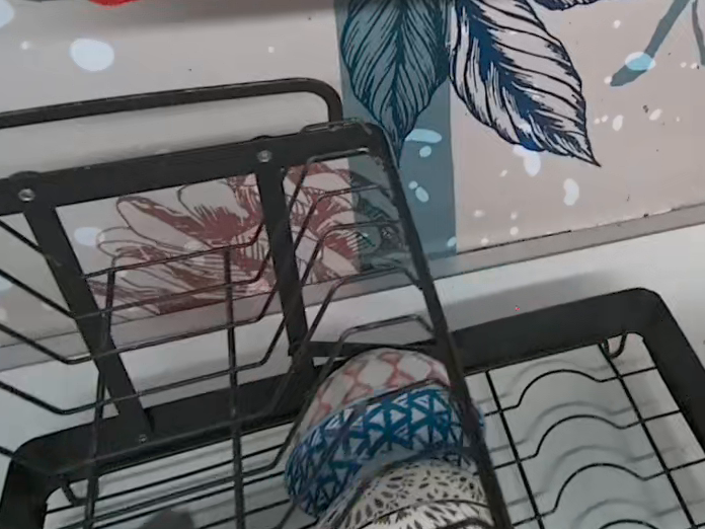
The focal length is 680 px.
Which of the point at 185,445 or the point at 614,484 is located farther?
the point at 185,445

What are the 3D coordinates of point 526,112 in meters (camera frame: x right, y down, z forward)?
(0.146, -0.119, 0.552)

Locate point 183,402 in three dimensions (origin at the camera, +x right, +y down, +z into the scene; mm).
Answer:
(-95, 74, 472)

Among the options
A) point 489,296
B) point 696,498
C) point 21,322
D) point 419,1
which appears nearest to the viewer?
point 696,498

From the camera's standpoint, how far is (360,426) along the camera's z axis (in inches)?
15.36

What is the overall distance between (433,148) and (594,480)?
0.879ft

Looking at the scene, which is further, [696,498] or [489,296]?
[489,296]

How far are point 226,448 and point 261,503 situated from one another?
0.045 metres

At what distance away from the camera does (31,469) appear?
467 millimetres

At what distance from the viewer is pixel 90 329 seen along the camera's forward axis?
0.403 meters

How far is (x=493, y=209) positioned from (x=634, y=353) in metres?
0.181

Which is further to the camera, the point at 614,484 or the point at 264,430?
the point at 264,430

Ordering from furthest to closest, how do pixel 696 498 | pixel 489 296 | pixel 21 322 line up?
pixel 21 322 → pixel 489 296 → pixel 696 498

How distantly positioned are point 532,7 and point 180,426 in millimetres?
357

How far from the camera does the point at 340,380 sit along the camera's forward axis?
1.349 feet

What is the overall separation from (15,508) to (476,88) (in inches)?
14.85

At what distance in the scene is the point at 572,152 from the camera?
58.7 centimetres

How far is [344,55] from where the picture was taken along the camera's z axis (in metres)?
0.499

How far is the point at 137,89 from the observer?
1.634ft

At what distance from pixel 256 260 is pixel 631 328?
1.023 feet

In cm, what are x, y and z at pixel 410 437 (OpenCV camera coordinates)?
(3.5, 8.5, 39.1)

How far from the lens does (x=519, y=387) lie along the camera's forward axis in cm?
49.4

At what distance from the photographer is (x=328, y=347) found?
0.446m
